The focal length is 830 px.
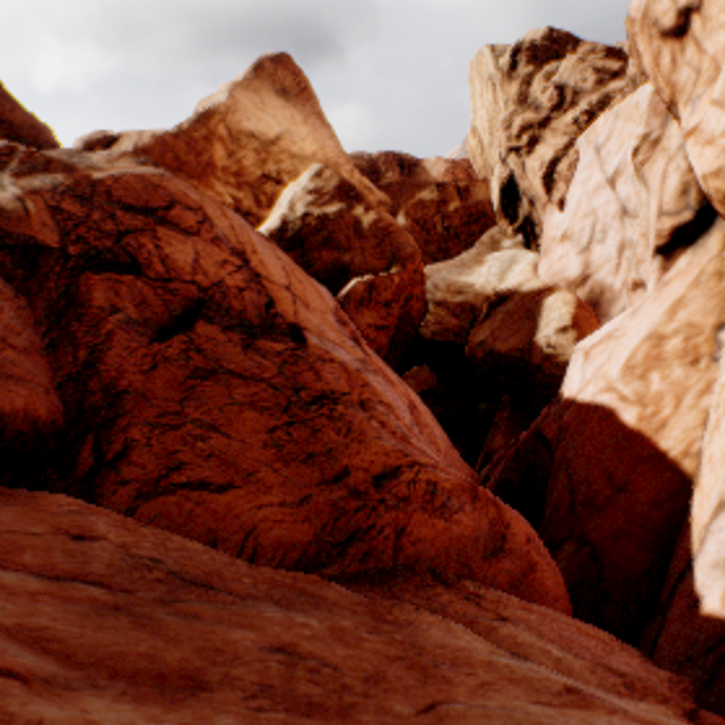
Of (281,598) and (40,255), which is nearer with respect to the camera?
(281,598)

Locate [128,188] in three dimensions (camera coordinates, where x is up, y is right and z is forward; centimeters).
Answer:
(430, -558, 2125)

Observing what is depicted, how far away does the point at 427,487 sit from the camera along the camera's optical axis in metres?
15.5

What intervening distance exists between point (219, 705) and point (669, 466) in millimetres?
15066

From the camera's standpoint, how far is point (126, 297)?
61.7 ft

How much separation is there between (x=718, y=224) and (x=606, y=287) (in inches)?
702

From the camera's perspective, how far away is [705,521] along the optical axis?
51.0 feet

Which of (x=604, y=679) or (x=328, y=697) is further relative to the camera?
(x=604, y=679)

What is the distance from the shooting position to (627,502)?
1876 centimetres

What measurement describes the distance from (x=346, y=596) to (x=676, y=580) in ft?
30.3

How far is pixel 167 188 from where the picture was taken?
22049 millimetres

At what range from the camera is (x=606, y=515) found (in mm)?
19175

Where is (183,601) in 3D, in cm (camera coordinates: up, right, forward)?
(-214, -155, 773)

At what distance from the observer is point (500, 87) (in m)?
56.4

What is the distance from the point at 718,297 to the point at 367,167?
2428 inches

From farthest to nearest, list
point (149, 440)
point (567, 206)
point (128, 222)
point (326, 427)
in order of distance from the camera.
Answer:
point (567, 206) > point (128, 222) > point (326, 427) > point (149, 440)

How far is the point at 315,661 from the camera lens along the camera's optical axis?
22.6 ft

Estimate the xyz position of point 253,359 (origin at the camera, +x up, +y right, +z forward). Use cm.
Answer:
(7, -228, 1880)

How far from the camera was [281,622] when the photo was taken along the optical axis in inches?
303

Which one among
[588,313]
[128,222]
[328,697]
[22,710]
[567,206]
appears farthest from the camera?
[567,206]

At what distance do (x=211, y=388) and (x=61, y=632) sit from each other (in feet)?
36.2

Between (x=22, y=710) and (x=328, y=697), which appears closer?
(x=22, y=710)

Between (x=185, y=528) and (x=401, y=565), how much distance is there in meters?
3.47
